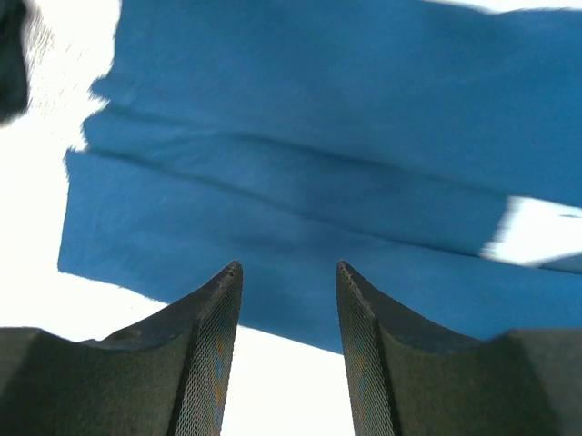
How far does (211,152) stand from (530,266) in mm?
200

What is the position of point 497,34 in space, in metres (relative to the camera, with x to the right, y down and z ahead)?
(0.109, -0.099, 0.186)

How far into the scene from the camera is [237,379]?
24.9 centimetres

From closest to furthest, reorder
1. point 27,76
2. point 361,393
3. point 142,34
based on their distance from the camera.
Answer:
1. point 361,393
2. point 142,34
3. point 27,76

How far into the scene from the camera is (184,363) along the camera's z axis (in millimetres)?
70

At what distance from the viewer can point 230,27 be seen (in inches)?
8.55

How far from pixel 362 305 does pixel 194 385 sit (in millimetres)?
46

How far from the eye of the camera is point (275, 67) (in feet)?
0.702

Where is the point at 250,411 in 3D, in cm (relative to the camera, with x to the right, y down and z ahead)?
(-2.9, 13.4, 25.1)

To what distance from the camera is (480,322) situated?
20.3cm

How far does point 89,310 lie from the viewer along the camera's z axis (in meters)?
0.268

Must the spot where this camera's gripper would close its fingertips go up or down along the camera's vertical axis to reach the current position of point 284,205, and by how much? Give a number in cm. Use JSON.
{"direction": "up", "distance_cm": 2.9}

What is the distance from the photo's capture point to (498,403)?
37 mm

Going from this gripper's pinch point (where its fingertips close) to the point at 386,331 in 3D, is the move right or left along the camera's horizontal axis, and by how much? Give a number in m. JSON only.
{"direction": "right", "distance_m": 0.021}

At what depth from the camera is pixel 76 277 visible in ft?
0.873

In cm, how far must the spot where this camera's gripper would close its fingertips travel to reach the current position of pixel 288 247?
7.6

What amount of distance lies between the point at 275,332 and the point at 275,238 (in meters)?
0.063

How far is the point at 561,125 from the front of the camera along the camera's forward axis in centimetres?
18.3

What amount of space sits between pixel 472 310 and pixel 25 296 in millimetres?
324

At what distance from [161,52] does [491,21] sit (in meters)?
0.194

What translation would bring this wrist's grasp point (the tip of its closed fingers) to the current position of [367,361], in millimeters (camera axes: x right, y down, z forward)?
(19, 14, -65)

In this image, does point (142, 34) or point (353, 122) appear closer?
point (353, 122)

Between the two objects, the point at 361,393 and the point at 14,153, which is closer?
the point at 361,393

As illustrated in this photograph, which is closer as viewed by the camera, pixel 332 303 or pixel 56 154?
pixel 332 303

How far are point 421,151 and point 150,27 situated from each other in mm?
187

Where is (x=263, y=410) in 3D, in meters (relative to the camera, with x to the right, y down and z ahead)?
(-0.020, 0.132, 0.248)

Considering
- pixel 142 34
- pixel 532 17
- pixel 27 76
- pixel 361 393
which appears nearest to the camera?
pixel 361 393
